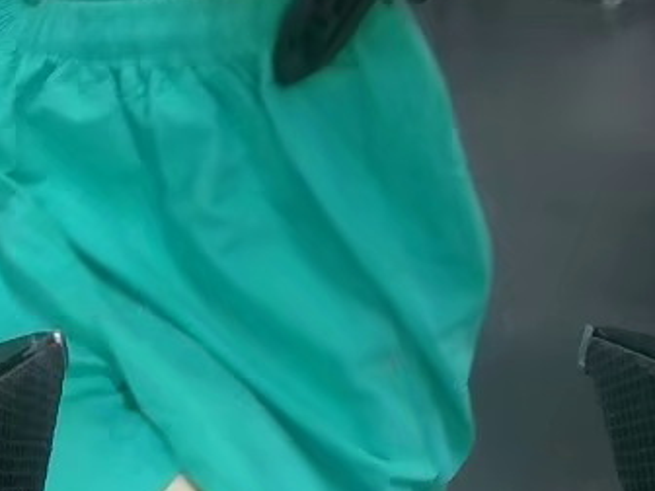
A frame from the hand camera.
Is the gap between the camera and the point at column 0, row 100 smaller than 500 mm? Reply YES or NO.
YES
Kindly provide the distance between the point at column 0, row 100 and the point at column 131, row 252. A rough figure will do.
Roughly 96 mm.
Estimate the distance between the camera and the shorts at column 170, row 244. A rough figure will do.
I'd estimate 379 mm.
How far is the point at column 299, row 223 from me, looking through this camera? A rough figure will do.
It's roughly 380 mm from the lens.
